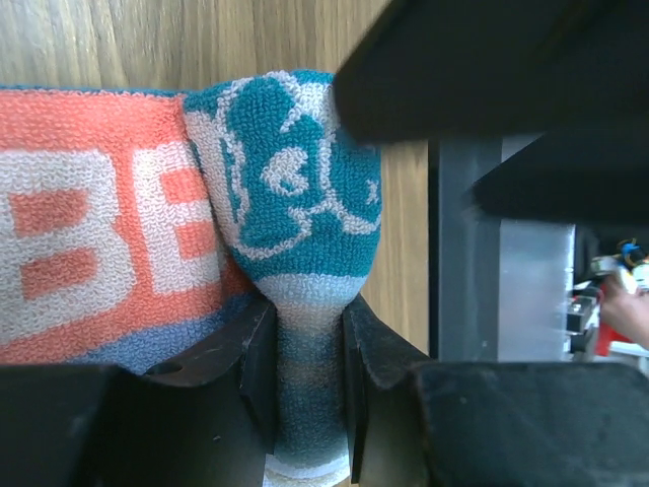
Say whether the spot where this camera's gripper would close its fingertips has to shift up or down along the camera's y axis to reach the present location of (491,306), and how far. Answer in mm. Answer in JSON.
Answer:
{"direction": "down", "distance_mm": 36}

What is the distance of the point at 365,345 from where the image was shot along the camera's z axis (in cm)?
8.8

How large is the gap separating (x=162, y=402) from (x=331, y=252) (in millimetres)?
72

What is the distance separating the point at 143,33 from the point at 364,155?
7.1cm

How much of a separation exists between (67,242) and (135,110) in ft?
0.130

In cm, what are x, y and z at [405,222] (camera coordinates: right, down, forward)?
(4.5, -1.5, 23.2)

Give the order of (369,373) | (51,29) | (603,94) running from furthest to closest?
1. (51,29)
2. (369,373)
3. (603,94)

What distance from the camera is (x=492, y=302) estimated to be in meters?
0.362

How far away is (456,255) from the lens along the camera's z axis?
11.56 inches

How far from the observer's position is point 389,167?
0.707ft

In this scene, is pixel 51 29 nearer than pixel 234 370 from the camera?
No

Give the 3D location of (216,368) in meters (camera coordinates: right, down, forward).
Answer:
(-0.021, 0.022, 0.074)

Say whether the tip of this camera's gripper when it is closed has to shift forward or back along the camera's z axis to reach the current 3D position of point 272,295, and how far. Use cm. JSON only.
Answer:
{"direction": "back", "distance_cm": 3.2}

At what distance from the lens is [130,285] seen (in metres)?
0.109

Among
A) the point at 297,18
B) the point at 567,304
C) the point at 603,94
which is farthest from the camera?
the point at 567,304

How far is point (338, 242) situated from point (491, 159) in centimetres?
27.2

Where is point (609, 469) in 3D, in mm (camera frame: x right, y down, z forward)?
(21, 16, 29)

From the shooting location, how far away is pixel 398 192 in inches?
8.81

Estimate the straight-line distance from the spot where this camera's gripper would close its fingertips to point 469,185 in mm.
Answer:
204

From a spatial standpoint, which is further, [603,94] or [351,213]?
[351,213]

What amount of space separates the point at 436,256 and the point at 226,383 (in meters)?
0.225

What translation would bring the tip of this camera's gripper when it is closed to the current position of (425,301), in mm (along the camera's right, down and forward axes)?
(69, 18, 108)

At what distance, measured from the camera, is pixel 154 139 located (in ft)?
0.362

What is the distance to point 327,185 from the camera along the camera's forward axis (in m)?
0.105

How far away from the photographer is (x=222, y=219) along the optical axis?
0.116m

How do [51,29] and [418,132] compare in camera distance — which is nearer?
[418,132]

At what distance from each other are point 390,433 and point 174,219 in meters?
0.088
